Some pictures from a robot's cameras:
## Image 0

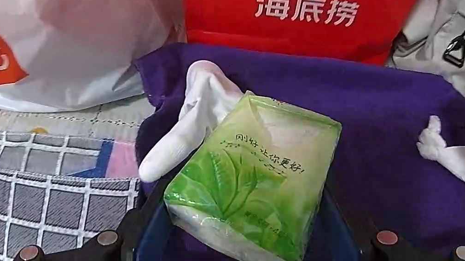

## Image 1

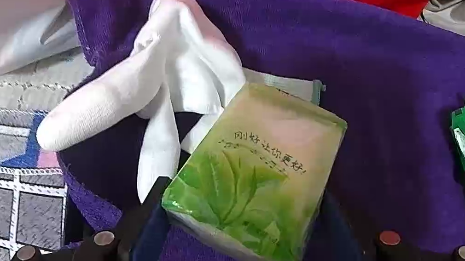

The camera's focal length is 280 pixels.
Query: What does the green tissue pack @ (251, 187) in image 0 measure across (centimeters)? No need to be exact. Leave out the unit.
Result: 5
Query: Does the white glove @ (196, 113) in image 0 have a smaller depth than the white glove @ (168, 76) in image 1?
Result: no
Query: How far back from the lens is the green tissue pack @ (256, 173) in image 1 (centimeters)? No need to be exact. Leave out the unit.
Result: 10
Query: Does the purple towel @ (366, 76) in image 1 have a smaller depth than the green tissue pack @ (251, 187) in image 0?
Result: no
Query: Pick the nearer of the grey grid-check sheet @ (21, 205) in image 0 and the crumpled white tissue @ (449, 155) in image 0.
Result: grey grid-check sheet
